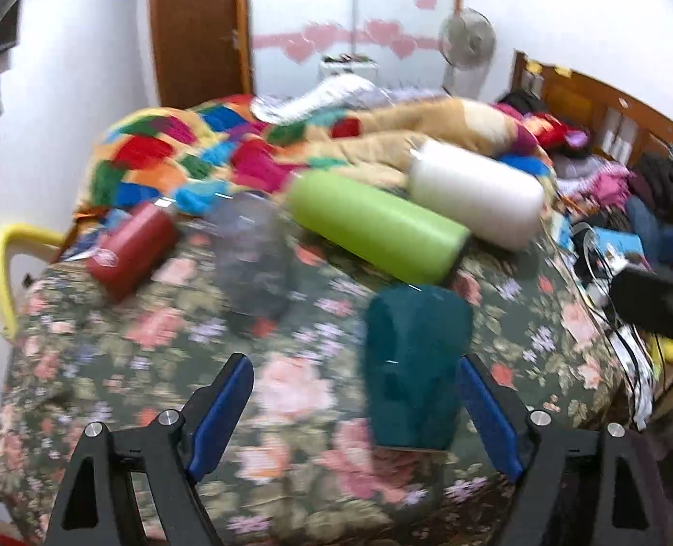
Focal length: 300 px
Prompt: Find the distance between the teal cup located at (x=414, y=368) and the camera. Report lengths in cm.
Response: 13.5 cm, roughly.

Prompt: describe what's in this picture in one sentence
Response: A gripper with blue-padded fingers reaches toward a dark teal cup-like object on a floral cloth, with red, grey, green and white cylindrical objects and a colorful blanket behind it in a cluttered room.

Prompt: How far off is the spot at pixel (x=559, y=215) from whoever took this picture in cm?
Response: Estimated at 68.4 cm.

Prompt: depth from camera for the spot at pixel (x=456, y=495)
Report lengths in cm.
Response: Approximately 13.7 cm.

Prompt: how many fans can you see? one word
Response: One

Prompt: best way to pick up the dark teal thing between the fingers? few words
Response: Close gently on both sides, lift straight up

